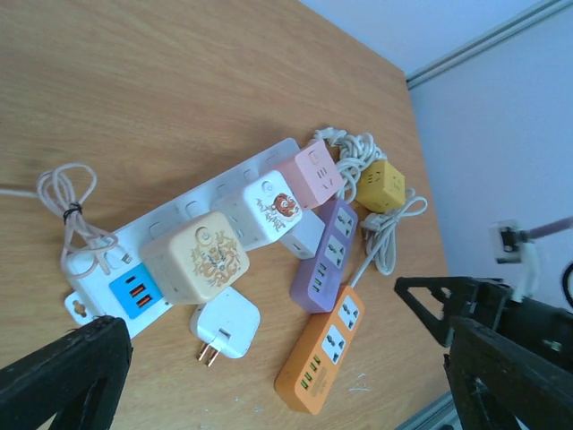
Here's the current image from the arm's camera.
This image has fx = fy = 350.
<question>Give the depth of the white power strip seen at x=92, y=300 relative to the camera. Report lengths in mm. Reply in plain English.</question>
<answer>The camera is 257 millimeters from the white power strip seen at x=92, y=300.</answer>
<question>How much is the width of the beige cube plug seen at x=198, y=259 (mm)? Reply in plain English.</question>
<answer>Best guess: 73 millimeters.</answer>
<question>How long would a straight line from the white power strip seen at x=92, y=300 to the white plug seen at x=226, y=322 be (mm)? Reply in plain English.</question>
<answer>I get 127 millimeters.</answer>
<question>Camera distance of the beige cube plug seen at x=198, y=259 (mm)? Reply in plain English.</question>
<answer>It's about 256 millimeters away.</answer>
